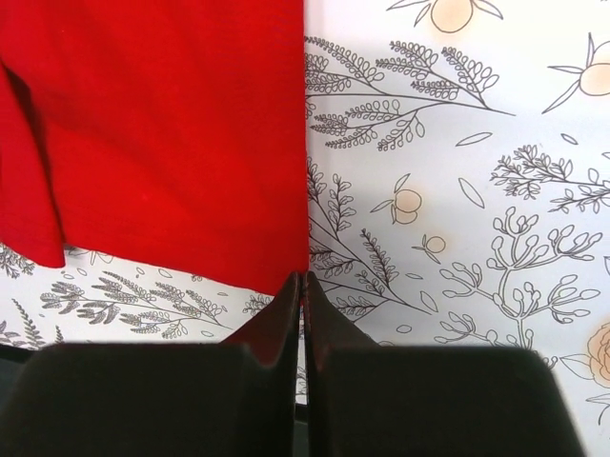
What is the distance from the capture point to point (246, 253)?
0.515 feet

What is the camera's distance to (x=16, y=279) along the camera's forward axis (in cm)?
20.0

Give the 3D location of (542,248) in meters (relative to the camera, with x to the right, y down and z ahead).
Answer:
(0.085, 0.006, 0.132)

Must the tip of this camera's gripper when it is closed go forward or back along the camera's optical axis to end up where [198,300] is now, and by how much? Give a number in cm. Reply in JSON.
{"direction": "forward", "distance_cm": 2.8}

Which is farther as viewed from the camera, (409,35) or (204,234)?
(204,234)

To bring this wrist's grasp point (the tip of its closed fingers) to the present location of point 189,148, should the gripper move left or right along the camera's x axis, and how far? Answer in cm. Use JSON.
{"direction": "left", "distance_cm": 4.2}

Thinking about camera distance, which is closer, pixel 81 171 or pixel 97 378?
pixel 97 378

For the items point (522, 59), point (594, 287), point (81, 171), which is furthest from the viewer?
point (81, 171)

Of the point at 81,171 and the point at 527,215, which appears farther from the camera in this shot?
the point at 81,171

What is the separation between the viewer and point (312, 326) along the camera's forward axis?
0.300 ft

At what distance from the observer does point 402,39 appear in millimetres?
115

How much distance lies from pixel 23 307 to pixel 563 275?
26.4 cm

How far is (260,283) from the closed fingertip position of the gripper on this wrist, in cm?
2.2

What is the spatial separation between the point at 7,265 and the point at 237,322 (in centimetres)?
13.0

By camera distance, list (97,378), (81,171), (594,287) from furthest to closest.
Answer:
(81,171), (594,287), (97,378)

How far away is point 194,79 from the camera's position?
12.8 cm

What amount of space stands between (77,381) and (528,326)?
158mm

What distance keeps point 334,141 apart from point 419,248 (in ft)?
0.169

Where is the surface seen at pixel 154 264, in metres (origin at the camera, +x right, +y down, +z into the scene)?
(-0.068, 0.014, 0.170)

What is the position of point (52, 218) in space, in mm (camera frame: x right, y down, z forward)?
(-113, -6, 166)

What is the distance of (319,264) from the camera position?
155 mm

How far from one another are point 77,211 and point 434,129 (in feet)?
0.493

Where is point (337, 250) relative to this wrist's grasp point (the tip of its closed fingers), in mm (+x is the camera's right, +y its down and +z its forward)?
(14, -12, 1)

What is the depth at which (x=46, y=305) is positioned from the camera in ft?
0.667

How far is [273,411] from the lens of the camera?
5.3 centimetres

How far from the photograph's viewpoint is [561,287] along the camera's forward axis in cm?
13.6

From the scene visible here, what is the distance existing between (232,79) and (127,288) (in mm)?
118
